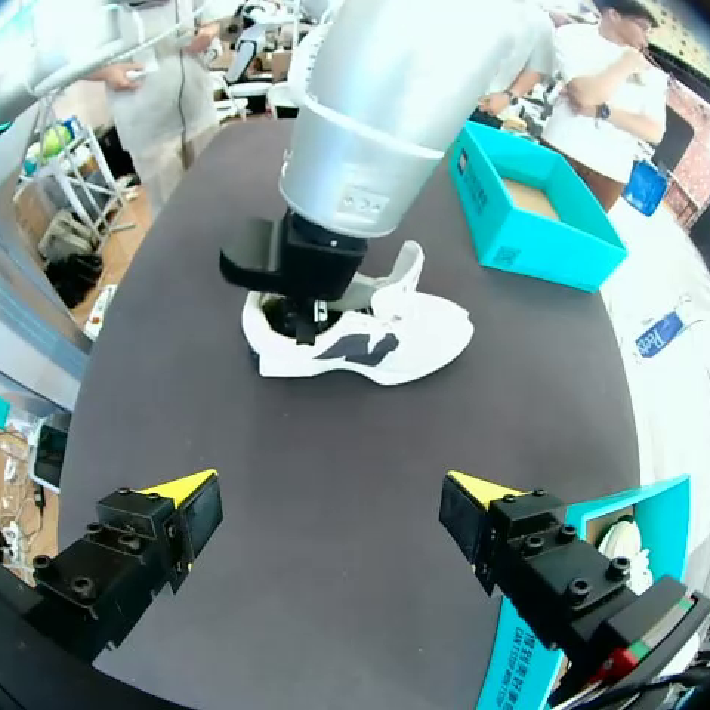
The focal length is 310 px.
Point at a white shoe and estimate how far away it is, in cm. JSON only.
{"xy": [411, 333], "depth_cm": 35.0}
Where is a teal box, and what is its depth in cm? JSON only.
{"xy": [573, 250], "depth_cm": 39.8}
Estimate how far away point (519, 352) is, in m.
0.42
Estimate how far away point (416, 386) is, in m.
0.40
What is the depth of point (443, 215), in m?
0.54
